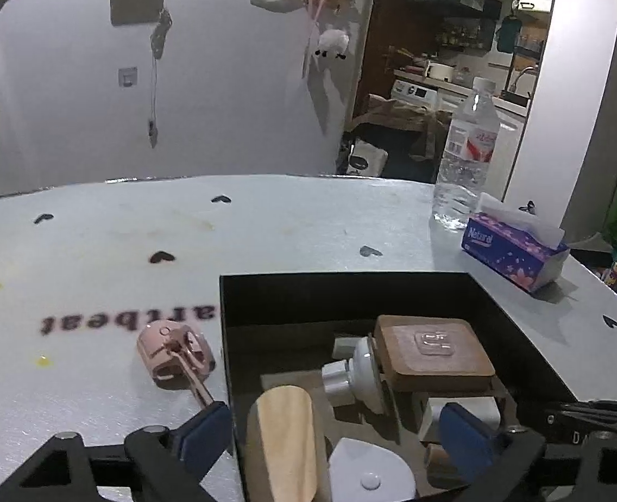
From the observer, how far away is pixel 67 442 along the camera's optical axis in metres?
0.079

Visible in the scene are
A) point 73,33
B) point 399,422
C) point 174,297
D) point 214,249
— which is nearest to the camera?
point 399,422

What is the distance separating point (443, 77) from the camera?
2.512 metres

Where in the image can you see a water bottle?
(464, 151)

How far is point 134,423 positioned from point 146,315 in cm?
11.3

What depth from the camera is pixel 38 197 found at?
1.715 feet

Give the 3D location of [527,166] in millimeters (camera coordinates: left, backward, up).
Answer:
(-1043, -1744, 445)

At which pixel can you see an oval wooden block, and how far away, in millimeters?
[284, 453], 184 millimeters

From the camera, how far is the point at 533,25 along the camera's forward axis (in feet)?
6.164

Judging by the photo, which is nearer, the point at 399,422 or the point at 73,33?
the point at 399,422

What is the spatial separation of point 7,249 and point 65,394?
0.887 feet

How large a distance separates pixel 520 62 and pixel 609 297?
2.330m

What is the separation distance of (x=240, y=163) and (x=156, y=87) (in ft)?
1.141

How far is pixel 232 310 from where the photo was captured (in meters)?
0.275

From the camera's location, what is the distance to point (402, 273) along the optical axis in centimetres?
29.3

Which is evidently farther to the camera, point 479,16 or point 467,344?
point 479,16

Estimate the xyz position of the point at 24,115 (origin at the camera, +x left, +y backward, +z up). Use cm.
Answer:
(83.2, -93.5, 43.3)

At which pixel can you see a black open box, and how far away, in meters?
(337, 292), 0.289 meters

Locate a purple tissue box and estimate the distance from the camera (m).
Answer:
(512,248), 0.434 m

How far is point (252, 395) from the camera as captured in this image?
10.14 inches

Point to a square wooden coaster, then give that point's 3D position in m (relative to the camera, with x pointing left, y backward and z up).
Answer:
(431, 354), at (-0.080, -0.249, -0.066)

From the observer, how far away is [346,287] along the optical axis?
28.8 cm
